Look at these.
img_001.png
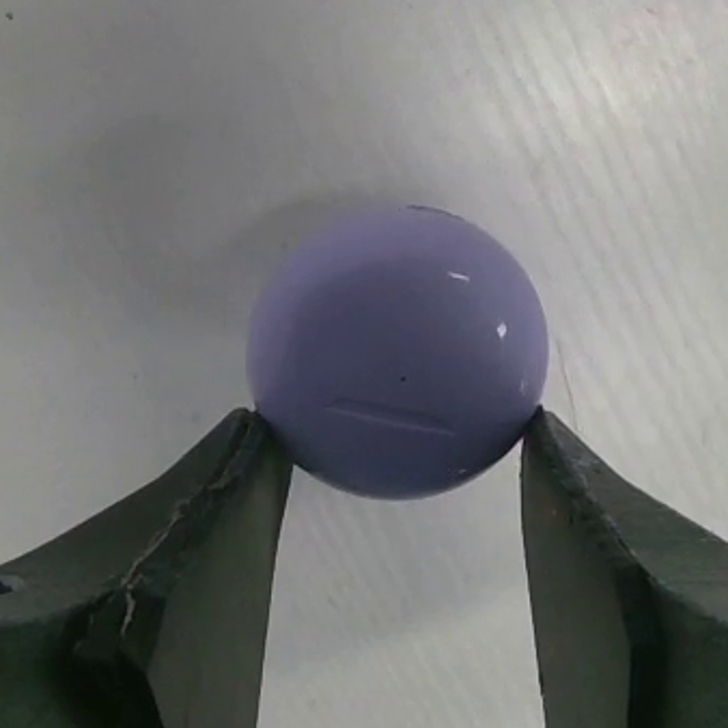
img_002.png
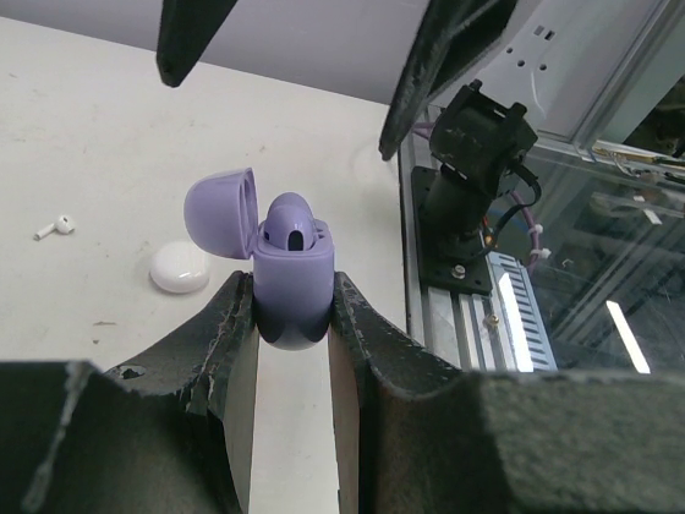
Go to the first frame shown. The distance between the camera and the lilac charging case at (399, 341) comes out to 12.7 cm.
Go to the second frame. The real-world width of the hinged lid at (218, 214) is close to 1.9 cm.
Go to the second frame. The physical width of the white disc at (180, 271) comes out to 4.7 cm.
